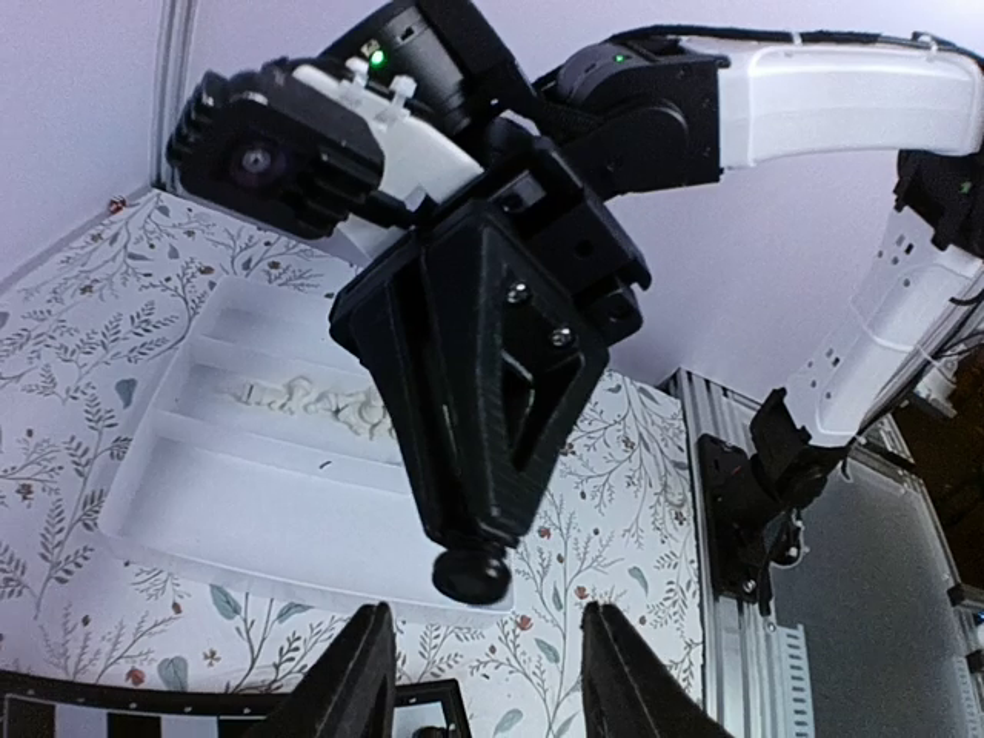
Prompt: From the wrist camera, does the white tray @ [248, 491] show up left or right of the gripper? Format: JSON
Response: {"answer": "left"}

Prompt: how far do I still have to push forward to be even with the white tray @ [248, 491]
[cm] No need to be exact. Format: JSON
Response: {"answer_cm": 20}

